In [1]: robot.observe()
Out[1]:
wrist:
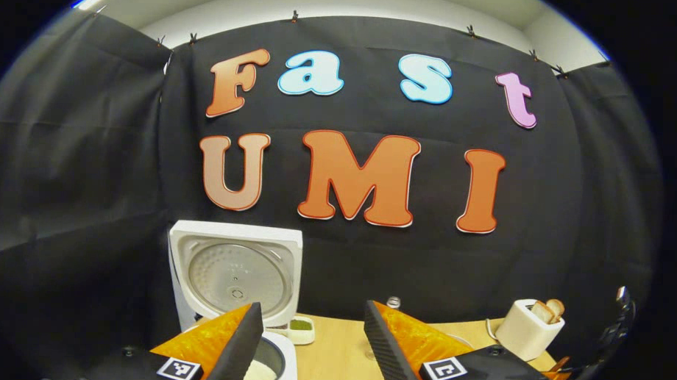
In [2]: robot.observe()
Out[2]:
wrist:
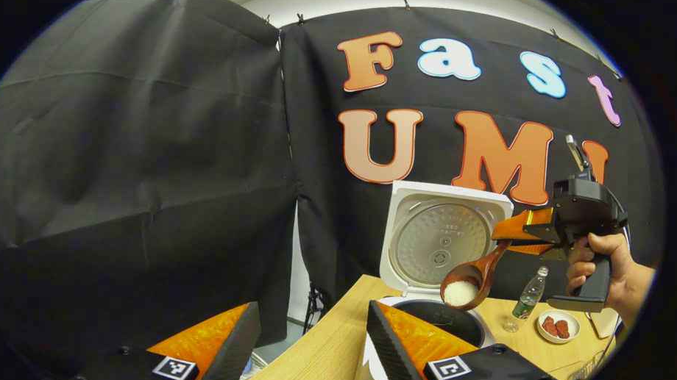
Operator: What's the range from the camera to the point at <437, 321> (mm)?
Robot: 398 mm
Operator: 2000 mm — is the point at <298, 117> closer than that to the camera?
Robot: yes
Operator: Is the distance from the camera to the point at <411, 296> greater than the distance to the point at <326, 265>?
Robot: no
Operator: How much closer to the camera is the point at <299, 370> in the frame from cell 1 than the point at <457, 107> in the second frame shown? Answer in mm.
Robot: 279 mm
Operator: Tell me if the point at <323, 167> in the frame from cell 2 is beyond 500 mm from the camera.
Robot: yes
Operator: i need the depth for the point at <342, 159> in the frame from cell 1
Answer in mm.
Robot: 694 mm
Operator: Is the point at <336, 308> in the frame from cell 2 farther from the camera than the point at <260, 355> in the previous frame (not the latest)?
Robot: yes
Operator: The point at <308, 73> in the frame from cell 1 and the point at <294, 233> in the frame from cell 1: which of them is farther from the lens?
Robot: the point at <308, 73> in the frame from cell 1
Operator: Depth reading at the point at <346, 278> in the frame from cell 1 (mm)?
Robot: 714 mm
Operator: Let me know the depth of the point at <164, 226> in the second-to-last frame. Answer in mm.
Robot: 819 mm
